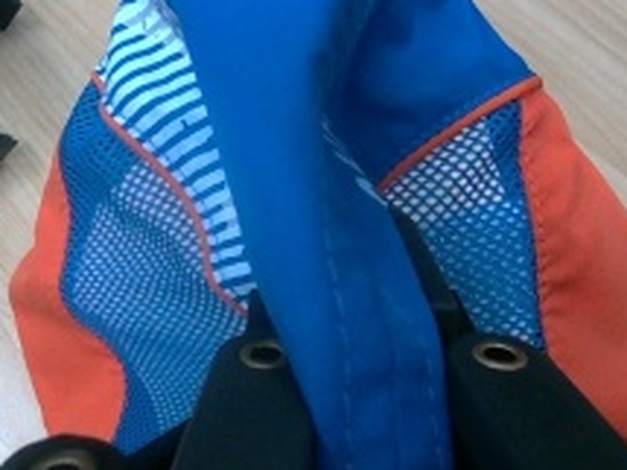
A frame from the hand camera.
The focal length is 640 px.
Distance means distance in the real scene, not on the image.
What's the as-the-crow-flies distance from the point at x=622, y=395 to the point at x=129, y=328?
98 mm.
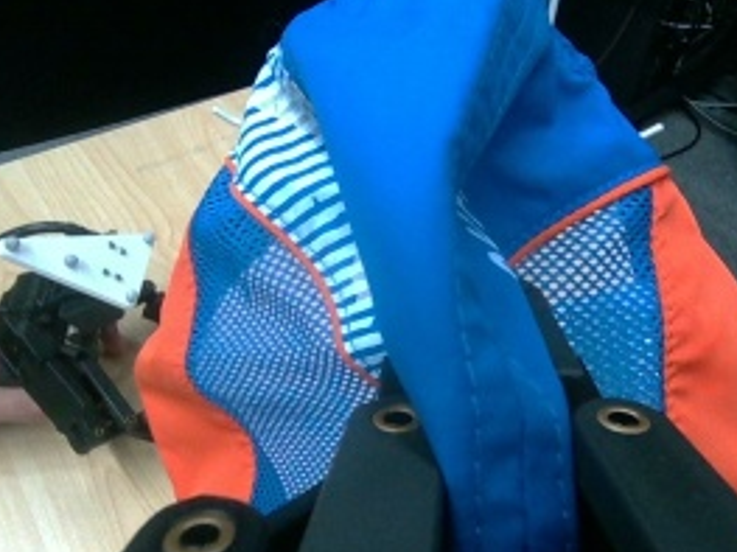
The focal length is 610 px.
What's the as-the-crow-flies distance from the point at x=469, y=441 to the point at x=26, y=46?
1651 mm.
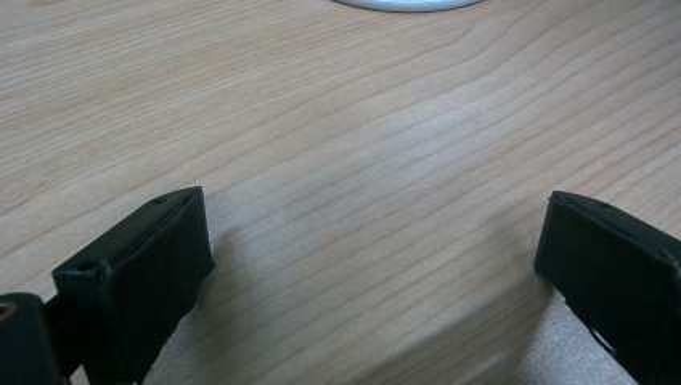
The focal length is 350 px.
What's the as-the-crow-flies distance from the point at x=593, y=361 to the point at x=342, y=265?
68 mm.
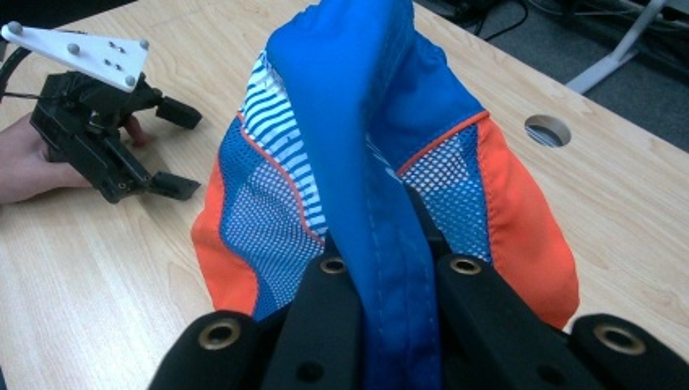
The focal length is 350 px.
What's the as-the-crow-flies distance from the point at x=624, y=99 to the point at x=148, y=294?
1664 mm.
